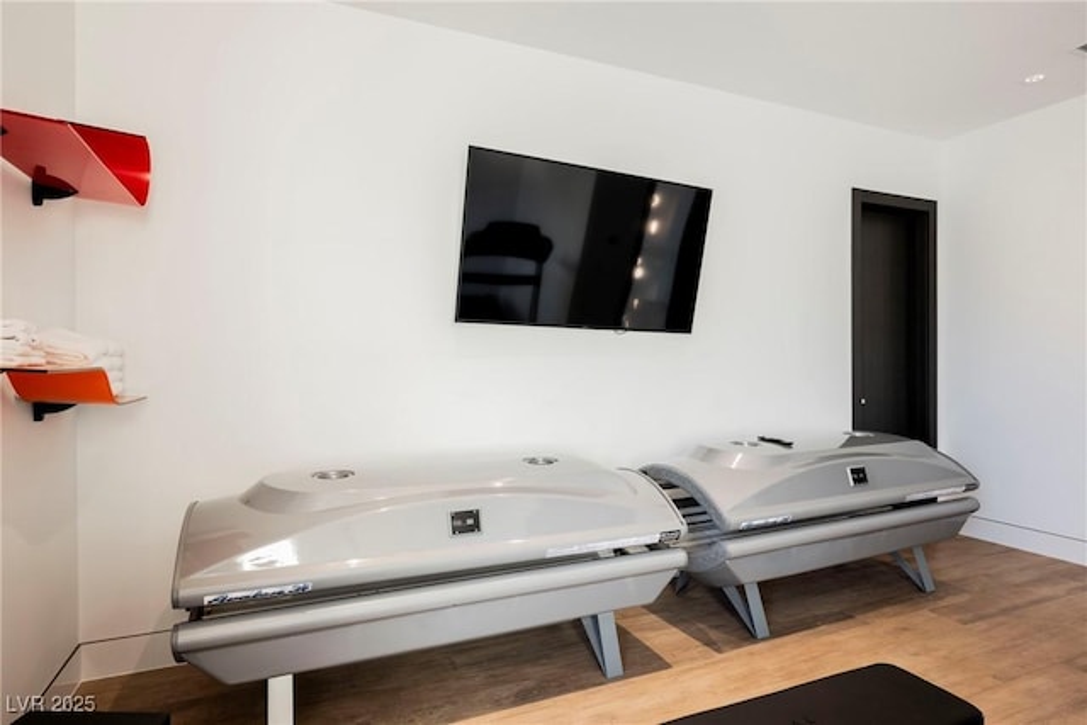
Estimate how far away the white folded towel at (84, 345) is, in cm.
166.3
